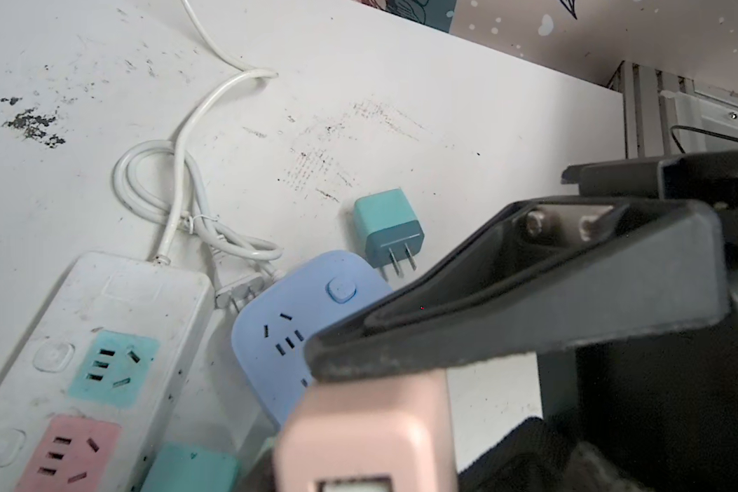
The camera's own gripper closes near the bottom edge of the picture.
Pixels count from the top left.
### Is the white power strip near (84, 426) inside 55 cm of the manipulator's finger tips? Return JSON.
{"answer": true}

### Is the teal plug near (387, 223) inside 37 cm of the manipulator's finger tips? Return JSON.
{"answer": true}

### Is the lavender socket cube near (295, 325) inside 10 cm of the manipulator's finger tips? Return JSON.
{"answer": false}

